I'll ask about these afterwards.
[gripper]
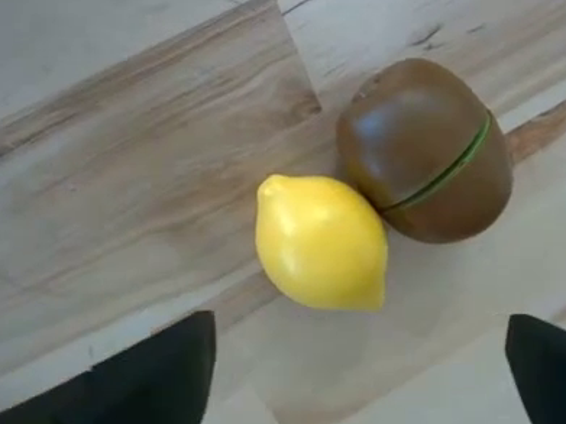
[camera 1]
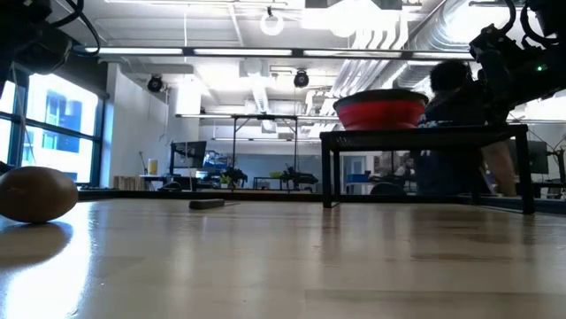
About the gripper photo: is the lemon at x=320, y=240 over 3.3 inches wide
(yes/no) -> no
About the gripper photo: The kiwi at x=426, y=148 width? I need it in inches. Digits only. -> 2.5
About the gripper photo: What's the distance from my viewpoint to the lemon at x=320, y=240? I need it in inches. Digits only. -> 5.7
